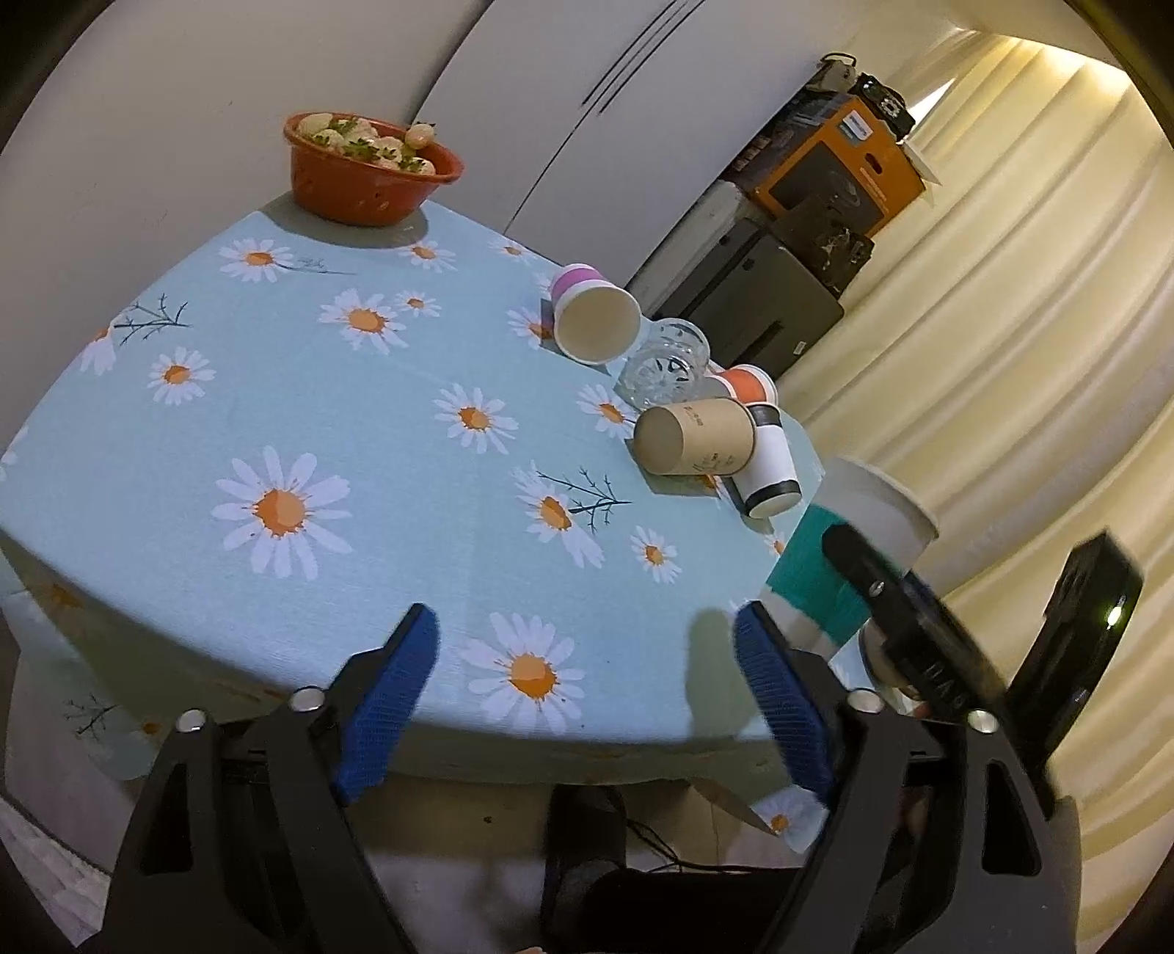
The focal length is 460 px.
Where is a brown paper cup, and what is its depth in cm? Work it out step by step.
Position in the image: (706, 435)
Opposite edges: (693, 401), (693, 474)
Size in the image = 474 − 401 = 73 px
Real size ≈ 5.5 cm
Distance from the camera = focal length × real size ÷ size in the image = 460 × 5.5 ÷ 73 = 34.7 cm
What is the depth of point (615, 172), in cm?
127.3
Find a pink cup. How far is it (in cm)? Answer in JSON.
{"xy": [596, 316], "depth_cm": 35.8}
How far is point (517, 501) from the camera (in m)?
0.25
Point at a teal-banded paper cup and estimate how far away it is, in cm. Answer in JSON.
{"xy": [813, 604], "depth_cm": 18.7}
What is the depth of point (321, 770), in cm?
5.1
